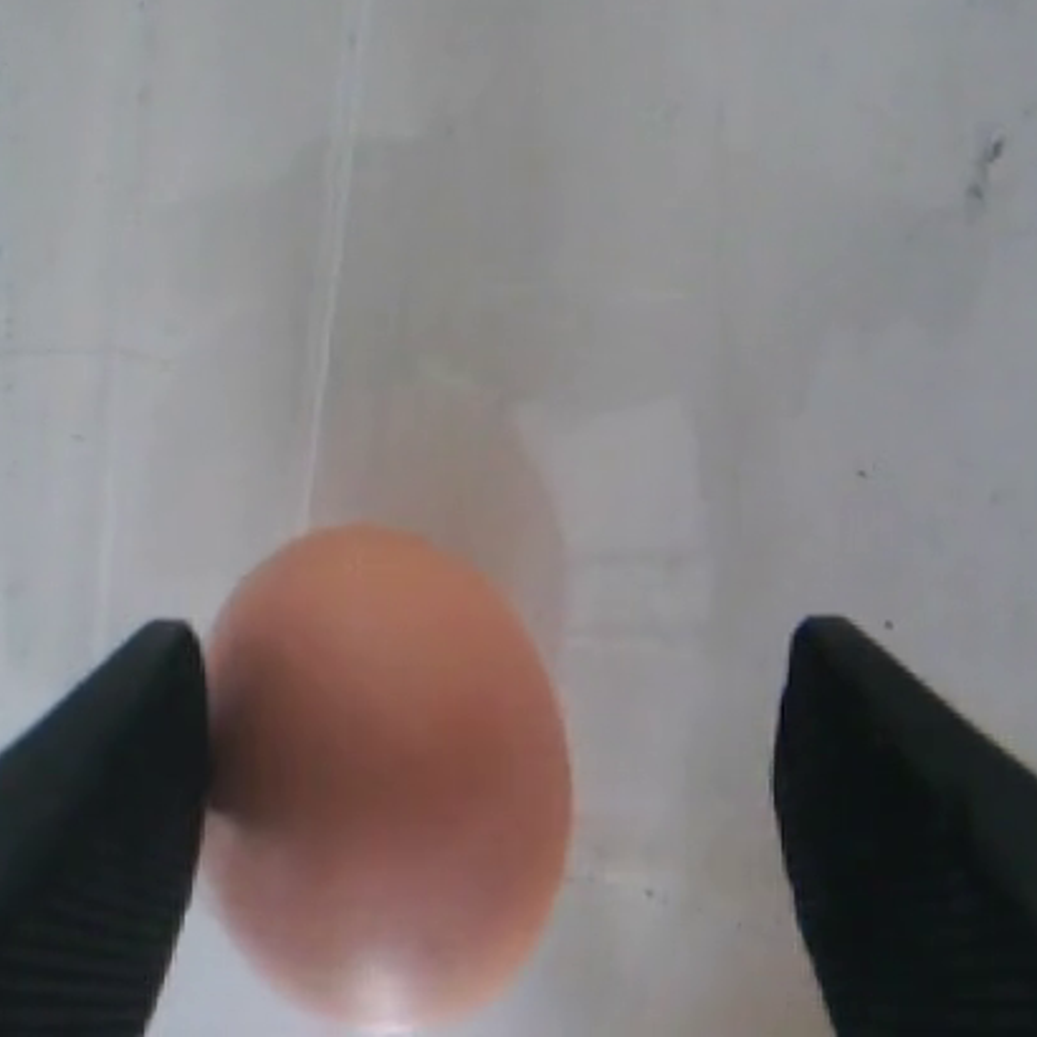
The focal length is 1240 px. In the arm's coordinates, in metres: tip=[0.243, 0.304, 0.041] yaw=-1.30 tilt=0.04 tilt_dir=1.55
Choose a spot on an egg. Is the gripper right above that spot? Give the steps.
Egg: at (390, 770)
Where the gripper would land: (502, 655)
Error right in the picture ≈ -0.010 m
Error up in the picture ≈ -0.007 m
Picture right, in the arm's axes = (cos(yaw), sin(yaw)) = (cos(-1.30), sin(-1.30)) = (0.267, -0.964)
Picture up, in the arm's axes = (-sin(yaw), cos(yaw)) = (0.964, 0.267)
Move = error right × picture right + error up × picture up = -0.010 × (0.267, -0.964) + (-0.007) × (0.964, 0.267) = (-0.009, 0.008) m
Goal = tip + move = (0.243, 0.304) + (-0.009, 0.008) = (0.234, 0.312) m
Distance to move = √((-0.009)² + 0.008²) = 0.012 m
Lined up (within 0.02 m)? 0.012 < 0.02, so yes
